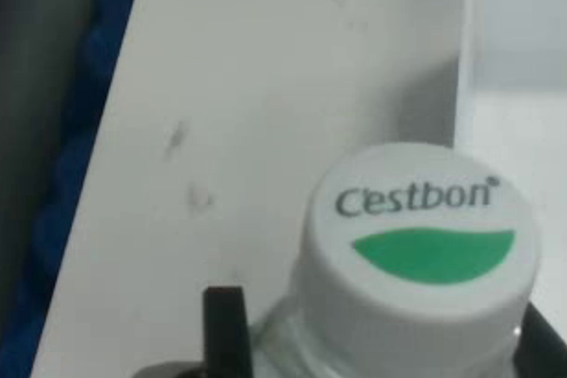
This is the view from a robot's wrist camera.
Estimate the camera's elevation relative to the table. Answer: 43.9 centimetres.
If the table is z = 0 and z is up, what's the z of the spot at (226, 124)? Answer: 0.0 centimetres.
